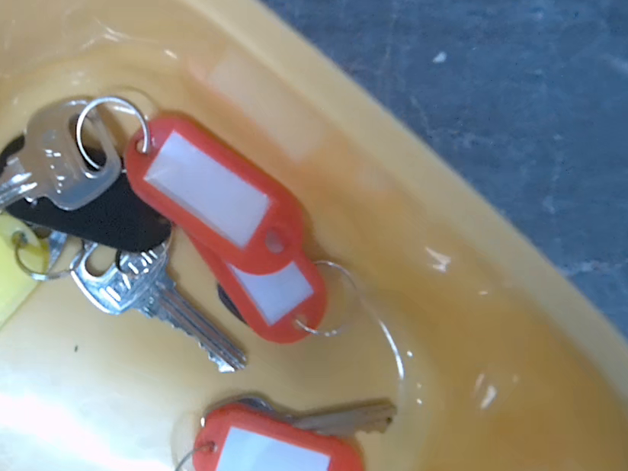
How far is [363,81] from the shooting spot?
143mm

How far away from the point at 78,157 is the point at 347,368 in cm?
8.9

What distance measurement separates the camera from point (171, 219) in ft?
0.41

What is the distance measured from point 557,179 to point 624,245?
2.5 cm

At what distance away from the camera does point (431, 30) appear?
0.15 metres

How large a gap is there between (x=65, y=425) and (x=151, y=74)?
92mm

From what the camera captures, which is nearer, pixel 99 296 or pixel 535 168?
pixel 99 296

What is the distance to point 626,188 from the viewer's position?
0.17m

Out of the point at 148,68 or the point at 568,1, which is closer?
the point at 148,68

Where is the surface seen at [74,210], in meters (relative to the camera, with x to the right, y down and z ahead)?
(-0.060, -0.006, 0.119)

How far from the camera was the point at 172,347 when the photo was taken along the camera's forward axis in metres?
0.14

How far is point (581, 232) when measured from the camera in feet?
0.54

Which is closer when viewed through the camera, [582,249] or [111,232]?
[111,232]

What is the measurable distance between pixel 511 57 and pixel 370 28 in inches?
1.48

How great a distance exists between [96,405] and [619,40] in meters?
0.16

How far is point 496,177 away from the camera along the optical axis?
15.6 centimetres

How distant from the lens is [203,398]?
0.457 feet

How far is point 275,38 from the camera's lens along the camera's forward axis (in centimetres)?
7.0

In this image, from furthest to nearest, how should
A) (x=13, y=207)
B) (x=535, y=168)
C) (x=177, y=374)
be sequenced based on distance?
(x=535, y=168) → (x=177, y=374) → (x=13, y=207)

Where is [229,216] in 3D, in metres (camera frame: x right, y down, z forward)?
(-0.021, -0.004, 0.126)

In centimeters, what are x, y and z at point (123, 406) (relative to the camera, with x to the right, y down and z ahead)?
(-5.3, 4.5, 13.4)

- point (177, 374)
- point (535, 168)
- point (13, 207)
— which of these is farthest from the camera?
point (535, 168)

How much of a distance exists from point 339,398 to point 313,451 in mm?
15
